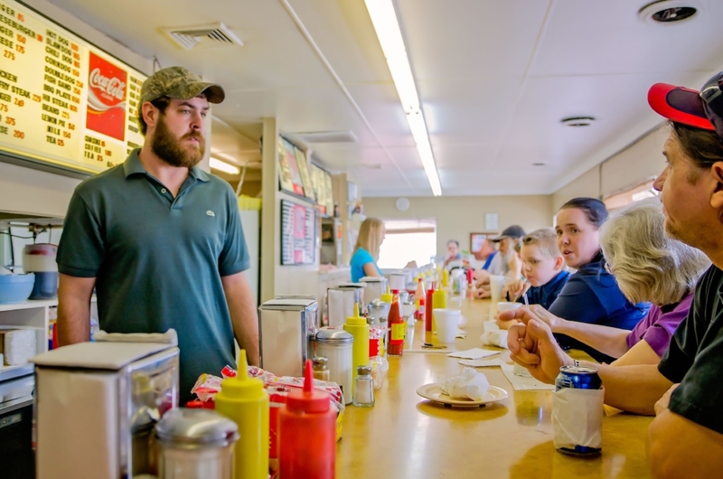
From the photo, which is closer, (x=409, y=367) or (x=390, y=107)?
(x=409, y=367)

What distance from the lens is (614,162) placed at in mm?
7062

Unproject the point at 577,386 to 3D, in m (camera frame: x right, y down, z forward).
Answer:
(0.47, 0.32, 1.13)

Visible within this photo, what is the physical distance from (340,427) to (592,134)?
5953 millimetres

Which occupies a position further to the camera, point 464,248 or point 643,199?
point 464,248

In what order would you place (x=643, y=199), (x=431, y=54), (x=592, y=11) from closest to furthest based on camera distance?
(x=643, y=199)
(x=592, y=11)
(x=431, y=54)

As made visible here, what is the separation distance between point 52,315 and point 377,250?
306cm

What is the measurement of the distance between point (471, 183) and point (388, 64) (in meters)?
7.06

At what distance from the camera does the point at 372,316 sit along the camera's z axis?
2291 mm

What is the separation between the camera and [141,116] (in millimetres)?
2121

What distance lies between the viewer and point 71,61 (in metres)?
2.96

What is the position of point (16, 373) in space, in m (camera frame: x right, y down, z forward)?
(-1.79, 0.70, 2.72)

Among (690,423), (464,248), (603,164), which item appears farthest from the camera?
(464,248)

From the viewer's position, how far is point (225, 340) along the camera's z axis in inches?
82.0

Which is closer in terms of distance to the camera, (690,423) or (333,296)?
(690,423)

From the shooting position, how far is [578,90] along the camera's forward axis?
4.52 m

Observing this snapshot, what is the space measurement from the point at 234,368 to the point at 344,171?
6.99m

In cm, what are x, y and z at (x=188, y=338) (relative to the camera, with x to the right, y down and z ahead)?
(-64, 37, 193)

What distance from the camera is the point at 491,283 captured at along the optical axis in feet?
17.1

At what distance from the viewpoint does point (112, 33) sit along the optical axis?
3371 mm

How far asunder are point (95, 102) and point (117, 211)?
64.8 inches

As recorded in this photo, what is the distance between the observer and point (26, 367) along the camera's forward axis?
2758 mm

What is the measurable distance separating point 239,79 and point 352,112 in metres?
1.33
